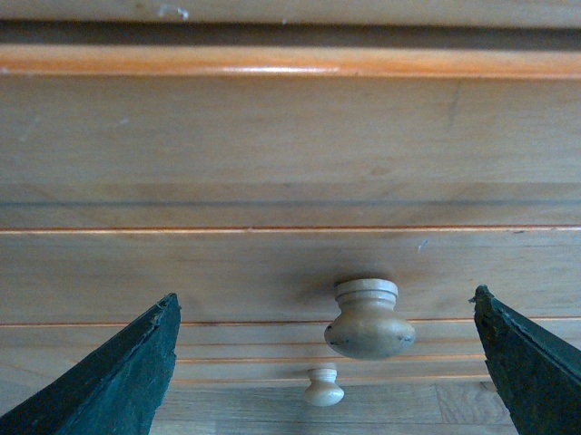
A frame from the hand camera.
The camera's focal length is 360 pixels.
What is the distance between the camera and the spot at x=424, y=181?
About 2.6 inches from the camera.
What is the depth value of the spot at x=22, y=332?
It's about 5.5 inches away.
The spot at x=254, y=287 is it farther from camera than the spot at x=149, y=405?
yep
How far is the spot at x=454, y=261 from where the picture was taken?
Its depth is about 3.7 inches.
How far away does the spot at x=528, y=395 sit from the point where this was shot?
I'd estimate 3.1 inches.
What depth does the camera see the spot at x=360, y=200 at?
Maybe 2.7 inches.
how far between the spot at x=528, y=395 and the spot at x=360, y=200
Approximately 2.3 inches.
